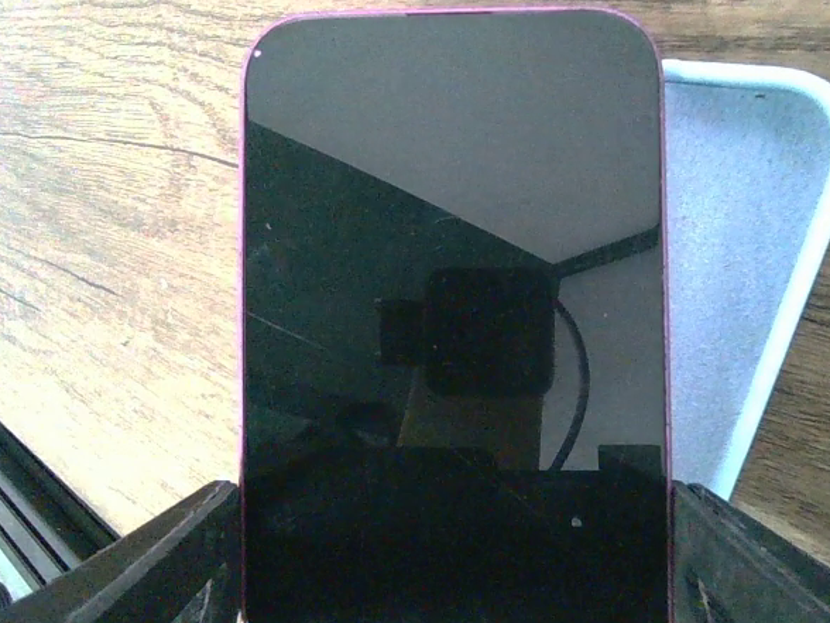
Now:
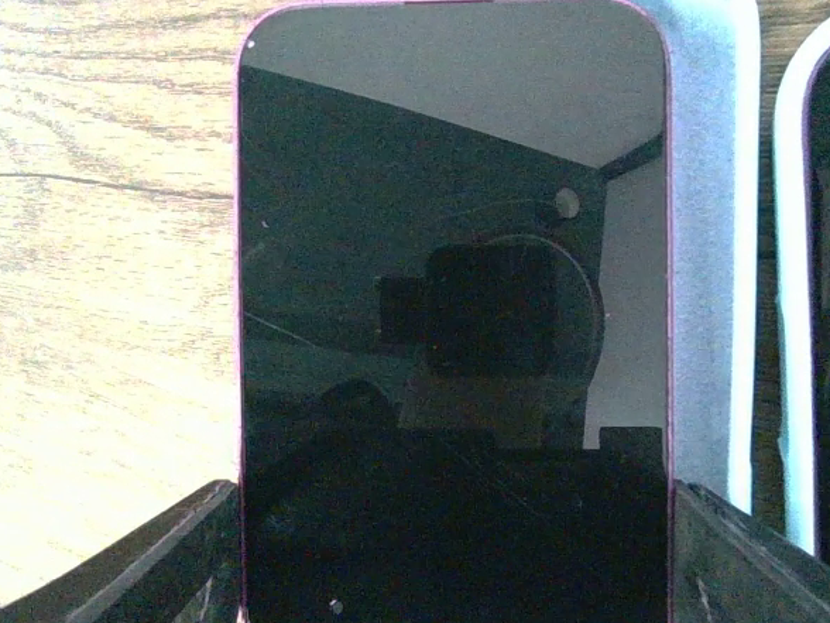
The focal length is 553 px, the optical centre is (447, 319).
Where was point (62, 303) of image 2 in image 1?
[196, 274]
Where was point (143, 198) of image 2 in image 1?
hidden
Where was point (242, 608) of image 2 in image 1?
moved
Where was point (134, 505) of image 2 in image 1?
hidden
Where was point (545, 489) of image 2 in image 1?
moved
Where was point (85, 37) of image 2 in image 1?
[246, 25]
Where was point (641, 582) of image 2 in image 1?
moved
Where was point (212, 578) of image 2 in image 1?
on the gripper
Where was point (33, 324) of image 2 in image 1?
[167, 288]
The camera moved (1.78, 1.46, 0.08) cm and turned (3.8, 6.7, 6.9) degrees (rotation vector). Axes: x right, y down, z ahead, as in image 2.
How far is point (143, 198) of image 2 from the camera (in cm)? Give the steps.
Same point in image 1: hidden, so can't triangulate
Depth ≈ 16.2 cm
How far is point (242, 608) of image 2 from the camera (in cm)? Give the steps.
Same point in image 1: it moved, so can't triangulate
Depth ≈ 8.9 cm
